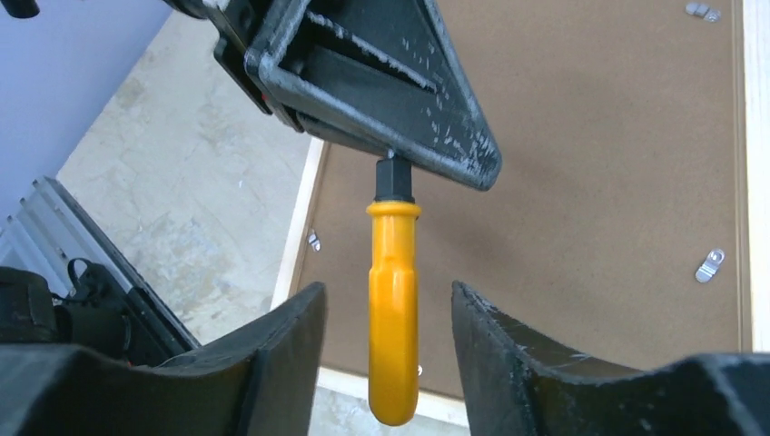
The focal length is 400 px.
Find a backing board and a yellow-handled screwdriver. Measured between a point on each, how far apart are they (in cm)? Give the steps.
Backing board: pixel (602, 76), depth ~ 30.2 cm
Yellow-handled screwdriver: pixel (394, 211), depth ~ 13.0 cm
Gap in the image plane ~ 19.5 cm
Depth gap = 30.2 - 13.0 = 17.2 cm
Straight-line distance = sqrt(gap in the image plane**2 + depth gap**2) = sqrt(19.5**2 + 17.2**2) = 26.0 cm
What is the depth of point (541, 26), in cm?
33.1
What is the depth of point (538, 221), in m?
0.281
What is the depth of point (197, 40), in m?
0.494
